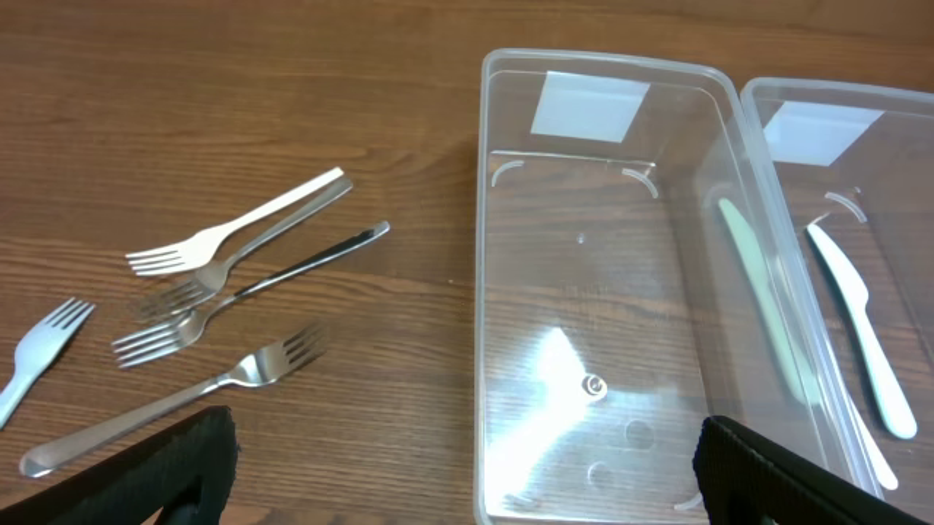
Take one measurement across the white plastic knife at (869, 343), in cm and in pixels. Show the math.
True span ~ 16.3 cm
Endpoints: (826, 234), (908, 438)
Span in the image = sqrt((908 - 826)**2 + (438 - 234)**2) = 220 px
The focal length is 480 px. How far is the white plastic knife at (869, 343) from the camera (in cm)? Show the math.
Distance = focal length * true span / span in the image = 480 * 16.3 / 220 = 35.6 cm
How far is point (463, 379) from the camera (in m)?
0.32
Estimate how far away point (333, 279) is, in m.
0.35
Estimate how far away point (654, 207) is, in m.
0.41
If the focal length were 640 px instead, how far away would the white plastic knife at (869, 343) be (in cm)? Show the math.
Distance = focal length * true span / span in the image = 640 * 16.3 / 220 = 47.4 cm
